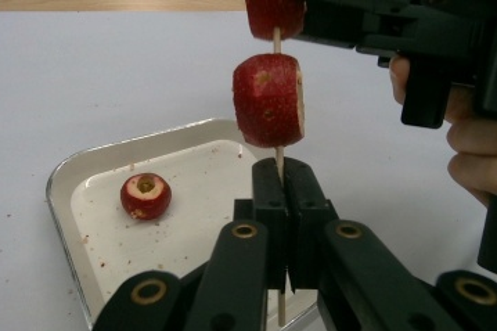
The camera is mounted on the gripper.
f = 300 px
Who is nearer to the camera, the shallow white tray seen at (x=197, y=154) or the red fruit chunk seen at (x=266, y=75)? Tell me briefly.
The red fruit chunk is closer to the camera.
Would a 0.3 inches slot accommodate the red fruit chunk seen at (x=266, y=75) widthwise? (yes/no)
No
